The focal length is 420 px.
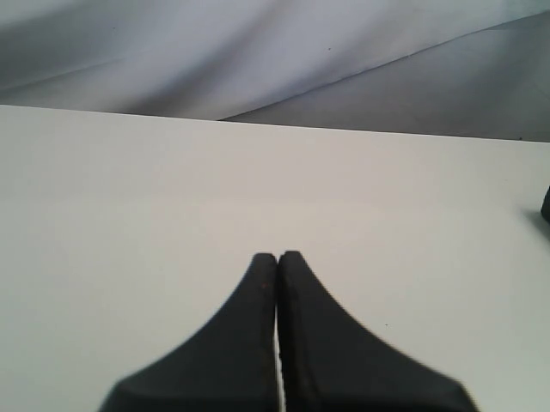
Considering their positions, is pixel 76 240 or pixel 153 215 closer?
pixel 76 240

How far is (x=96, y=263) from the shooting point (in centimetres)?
38.7

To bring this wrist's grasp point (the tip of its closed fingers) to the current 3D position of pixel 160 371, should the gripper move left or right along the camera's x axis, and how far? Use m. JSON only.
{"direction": "left", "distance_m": 0.018}

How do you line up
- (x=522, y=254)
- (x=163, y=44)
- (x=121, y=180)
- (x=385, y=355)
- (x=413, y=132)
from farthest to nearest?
1. (x=413, y=132)
2. (x=163, y=44)
3. (x=121, y=180)
4. (x=522, y=254)
5. (x=385, y=355)

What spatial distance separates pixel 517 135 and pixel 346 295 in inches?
33.37

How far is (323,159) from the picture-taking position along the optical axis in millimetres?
595

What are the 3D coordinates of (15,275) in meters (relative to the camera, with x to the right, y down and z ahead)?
(-0.221, 0.076, 0.366)

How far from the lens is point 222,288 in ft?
1.225

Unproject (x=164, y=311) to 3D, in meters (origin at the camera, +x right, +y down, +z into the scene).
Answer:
(-0.089, 0.102, 0.348)

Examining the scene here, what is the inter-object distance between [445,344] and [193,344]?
1.082ft

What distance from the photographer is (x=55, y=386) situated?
0.942ft

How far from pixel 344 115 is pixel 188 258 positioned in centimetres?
66.7

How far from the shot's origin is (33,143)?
0.557m

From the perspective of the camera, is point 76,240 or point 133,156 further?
point 133,156

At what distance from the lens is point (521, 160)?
25.49 inches

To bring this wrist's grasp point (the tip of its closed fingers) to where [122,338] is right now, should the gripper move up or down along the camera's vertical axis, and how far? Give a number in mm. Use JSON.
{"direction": "down", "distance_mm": 83}

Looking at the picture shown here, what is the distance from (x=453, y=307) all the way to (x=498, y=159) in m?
0.352

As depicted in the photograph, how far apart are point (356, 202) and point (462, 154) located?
245 millimetres

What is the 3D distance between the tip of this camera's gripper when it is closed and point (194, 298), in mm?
260

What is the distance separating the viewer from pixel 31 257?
384 mm

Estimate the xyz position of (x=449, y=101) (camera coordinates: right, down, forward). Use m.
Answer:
(0.400, -0.194, 0.970)

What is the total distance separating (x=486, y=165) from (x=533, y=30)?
0.474 metres

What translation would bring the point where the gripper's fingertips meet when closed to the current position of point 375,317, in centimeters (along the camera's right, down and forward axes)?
(8.6, 7.9, 24.3)

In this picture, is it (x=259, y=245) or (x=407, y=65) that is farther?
(x=407, y=65)

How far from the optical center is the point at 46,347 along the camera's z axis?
12.26 inches

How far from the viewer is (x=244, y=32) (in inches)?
34.42

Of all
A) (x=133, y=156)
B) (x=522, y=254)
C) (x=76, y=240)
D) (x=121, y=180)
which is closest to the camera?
(x=76, y=240)
